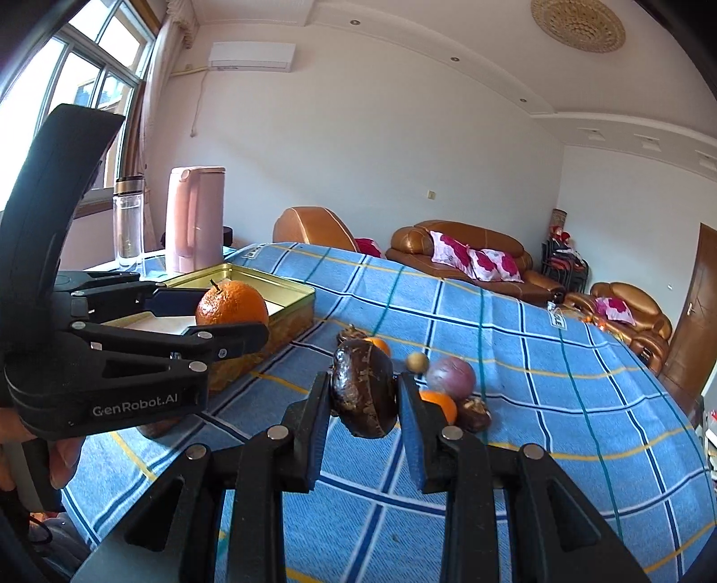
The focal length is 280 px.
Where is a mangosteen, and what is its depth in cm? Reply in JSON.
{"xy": [364, 394], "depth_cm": 10.3}
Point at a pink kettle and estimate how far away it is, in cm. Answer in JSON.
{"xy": [195, 220], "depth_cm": 44.0}
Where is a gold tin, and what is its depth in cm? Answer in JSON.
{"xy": [287, 291], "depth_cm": 40.5}
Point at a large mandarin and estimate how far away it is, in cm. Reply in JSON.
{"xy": [232, 306], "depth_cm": 14.4}
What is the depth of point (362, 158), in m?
2.433
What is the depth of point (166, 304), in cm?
14.2
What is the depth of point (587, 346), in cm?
36.1
